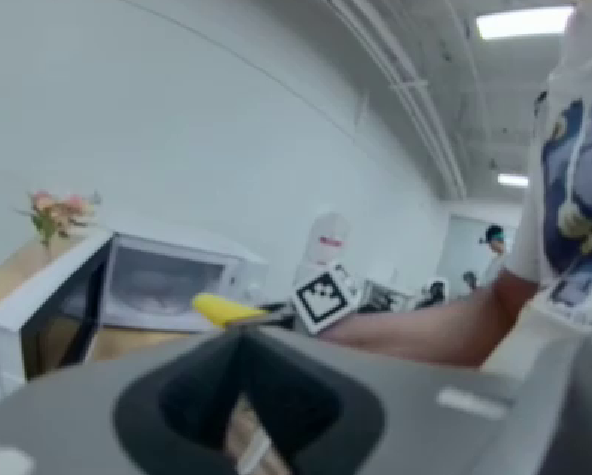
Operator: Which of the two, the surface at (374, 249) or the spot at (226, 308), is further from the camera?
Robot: The surface at (374, 249).
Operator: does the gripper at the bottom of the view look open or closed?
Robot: hard to tell from this view
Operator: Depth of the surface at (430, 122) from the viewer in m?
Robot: About 2.83 m.
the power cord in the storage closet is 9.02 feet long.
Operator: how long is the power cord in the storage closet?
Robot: the power cord in the storage closet is 9.02 feet long.
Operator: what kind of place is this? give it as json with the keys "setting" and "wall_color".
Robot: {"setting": "indoor room", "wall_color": "white"}
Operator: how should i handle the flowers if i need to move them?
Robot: gently, by the base or stems
